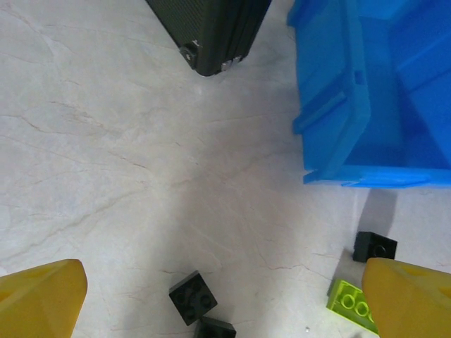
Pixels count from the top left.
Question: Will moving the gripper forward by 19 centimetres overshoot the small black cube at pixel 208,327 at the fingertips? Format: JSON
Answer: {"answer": true}

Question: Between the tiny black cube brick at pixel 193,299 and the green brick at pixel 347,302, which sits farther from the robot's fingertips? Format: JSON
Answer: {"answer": "green brick"}

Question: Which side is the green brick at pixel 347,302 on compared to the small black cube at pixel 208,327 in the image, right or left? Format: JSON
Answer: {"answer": "right"}

